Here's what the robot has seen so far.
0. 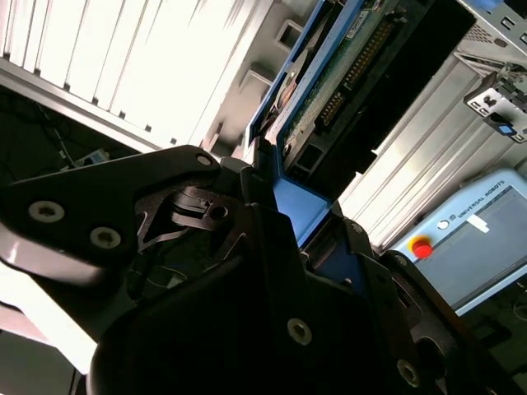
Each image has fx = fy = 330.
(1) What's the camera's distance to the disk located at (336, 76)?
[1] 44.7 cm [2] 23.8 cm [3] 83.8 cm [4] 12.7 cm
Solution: [4]
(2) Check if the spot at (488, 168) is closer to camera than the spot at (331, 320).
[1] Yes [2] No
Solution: [2]
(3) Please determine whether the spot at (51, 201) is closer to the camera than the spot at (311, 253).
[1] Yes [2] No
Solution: [1]
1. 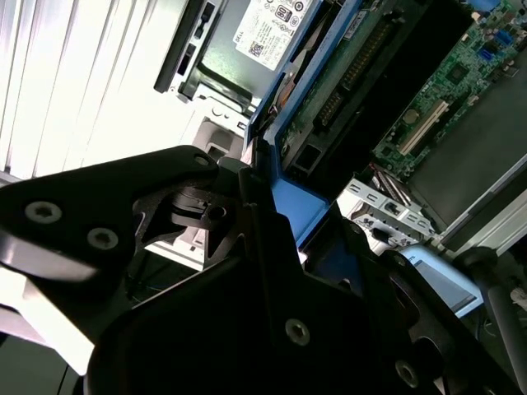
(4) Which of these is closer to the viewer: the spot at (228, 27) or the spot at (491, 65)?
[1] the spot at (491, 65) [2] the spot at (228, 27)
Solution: [2]
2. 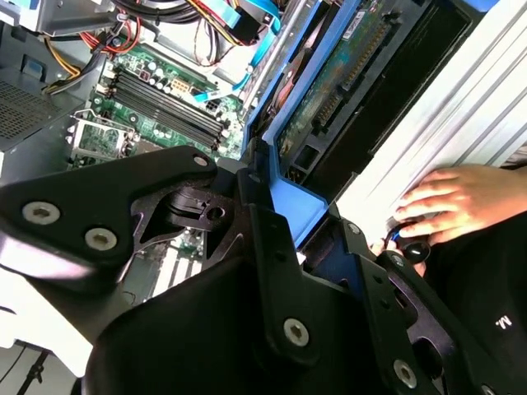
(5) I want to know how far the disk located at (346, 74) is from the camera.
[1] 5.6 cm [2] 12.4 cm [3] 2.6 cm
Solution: [2]
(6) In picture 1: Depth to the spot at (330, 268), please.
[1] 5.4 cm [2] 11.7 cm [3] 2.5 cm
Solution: [2]
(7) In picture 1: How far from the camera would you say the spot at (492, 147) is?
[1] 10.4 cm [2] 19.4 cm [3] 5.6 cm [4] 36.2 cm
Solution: [4]
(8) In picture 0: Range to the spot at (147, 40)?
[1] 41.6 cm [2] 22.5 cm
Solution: [1]
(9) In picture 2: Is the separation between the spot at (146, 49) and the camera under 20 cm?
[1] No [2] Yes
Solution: [1]
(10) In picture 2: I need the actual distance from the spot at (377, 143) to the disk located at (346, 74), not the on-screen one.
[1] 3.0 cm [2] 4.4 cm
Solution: [1]
